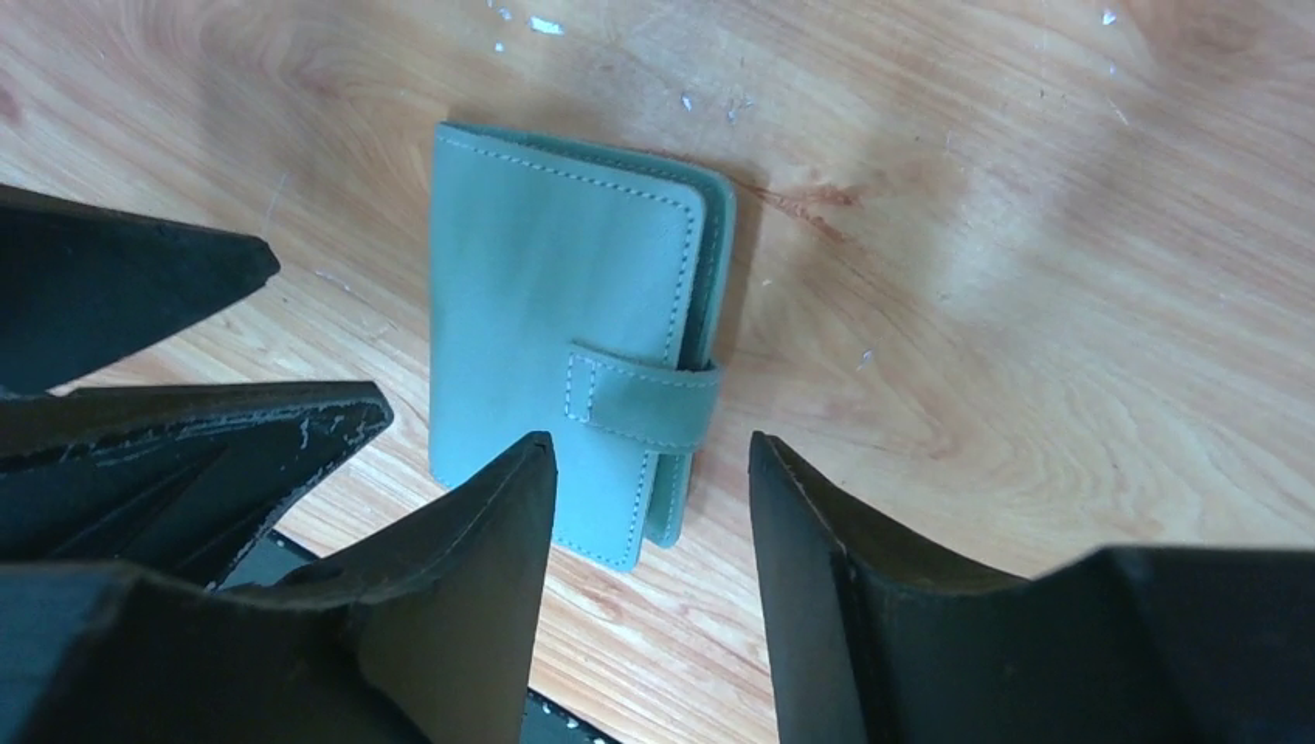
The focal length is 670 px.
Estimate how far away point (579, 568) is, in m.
0.217
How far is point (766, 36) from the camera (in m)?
0.141
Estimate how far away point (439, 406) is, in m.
0.191
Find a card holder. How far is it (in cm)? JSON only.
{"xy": [582, 228], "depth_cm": 15.0}
